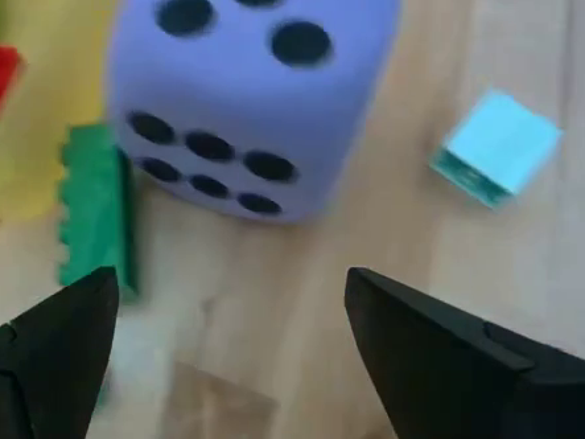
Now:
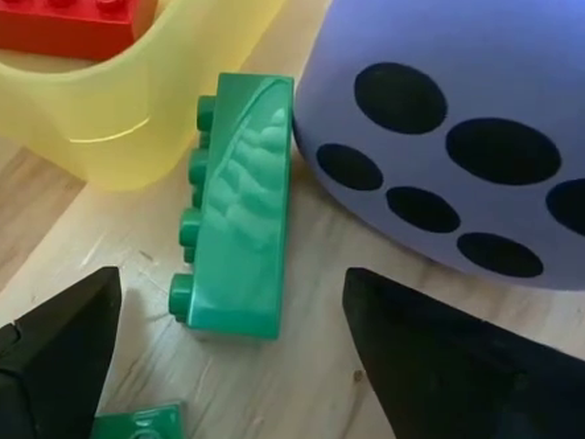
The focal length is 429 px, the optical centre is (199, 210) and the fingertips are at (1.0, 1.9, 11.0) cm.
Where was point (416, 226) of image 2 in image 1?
[215, 197]
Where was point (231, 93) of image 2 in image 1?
[81, 138]
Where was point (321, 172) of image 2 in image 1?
[151, 175]
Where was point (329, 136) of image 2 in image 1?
[141, 154]
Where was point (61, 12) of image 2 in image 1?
out of view
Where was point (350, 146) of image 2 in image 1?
[153, 157]
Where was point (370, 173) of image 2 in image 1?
[170, 170]
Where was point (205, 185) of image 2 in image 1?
[73, 203]
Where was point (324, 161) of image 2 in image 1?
[148, 169]
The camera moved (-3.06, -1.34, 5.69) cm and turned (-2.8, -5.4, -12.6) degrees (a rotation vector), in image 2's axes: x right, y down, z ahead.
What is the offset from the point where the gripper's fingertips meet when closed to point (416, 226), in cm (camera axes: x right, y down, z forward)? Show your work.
Match in image 1: (215, 197)
Lens distortion: small
With the camera's turn undone = (215, 197) rotated by (2.8, 5.4, 12.6) degrees = (260, 184)
Disparity in x = 260 - 416 = -156 px
Pixels from centre = 260 - 199 = 61 px
Depth = (focal length × move right - pixels from centre × move ahead) / disparity = (429 × (-3.06) - 61 × 5.69) / (-156) = (-1312.74 - 347.09) / (-156) = -1659.83 / (-156) = 10.6 cm
Right of the camera = (x - centre x) × depth / focal length = (416 - 199) × 10.6 / 429 = 5.4 cm
Down from the camera = (y - centre y) × depth / focal length = (226 - 210) × 10.6 / 429 = 0.4 cm
Offset = (right, down, depth) - fingertips = (5.4, 0.4, 10.6) - (1.0, 1.9, 11.0) = (4.4, -1.5, -0.4) cm
Would closing now pinch that exact spot? maybe
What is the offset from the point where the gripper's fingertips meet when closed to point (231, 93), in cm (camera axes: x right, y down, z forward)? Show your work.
Match in image 1: (81, 138)
Lens distortion: small
With the camera's turn undone = (81, 138) rotated by (2.8, 5.4, 12.6) degrees = (143, 98)
Disparity in x = 143 - 231 = -88 px
Pixels from centre = 143 - 199 = -56 px
Depth = (focal length × move right - pixels from centre × move ahead) / disparity = (429 × (-3.06) - (-56) × 5.69) / (-88) = (-1312.74 - (-318.64)) / (-88) = -994.1 / (-88) = 11.3 cm
Right of the camera = (x - centre x) × depth / focal length = (231 - 199) × 11.3 / 429 = 0.8 cm
Down from the camera = (y - centre y) × depth / focal length = (93 - 210) × 11.3 / 429 = -3.1 cm
Offset = (right, down, depth) - fingertips = (0.8, -3.1, 11.3) - (1.0, 1.9, 11.0) = (-0.2, -5.0, 0.3) cm
Would closing now pinch that exact spot? no
